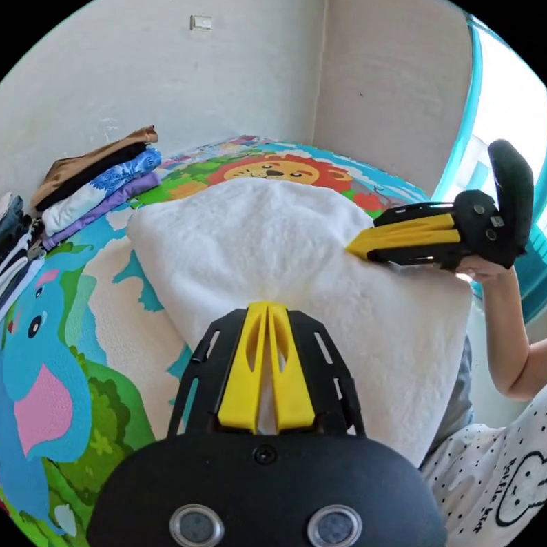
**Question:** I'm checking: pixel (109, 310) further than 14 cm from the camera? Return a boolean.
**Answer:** True

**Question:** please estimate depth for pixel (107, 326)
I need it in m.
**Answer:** It's roughly 0.213 m from the lens.

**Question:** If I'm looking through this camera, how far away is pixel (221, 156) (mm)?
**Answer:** 775 mm from the camera.

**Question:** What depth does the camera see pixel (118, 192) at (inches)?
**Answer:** Depth: 18.2 in.

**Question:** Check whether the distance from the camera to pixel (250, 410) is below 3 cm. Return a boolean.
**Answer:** False

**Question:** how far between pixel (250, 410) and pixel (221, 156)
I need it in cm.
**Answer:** The distance is about 94.6 cm.

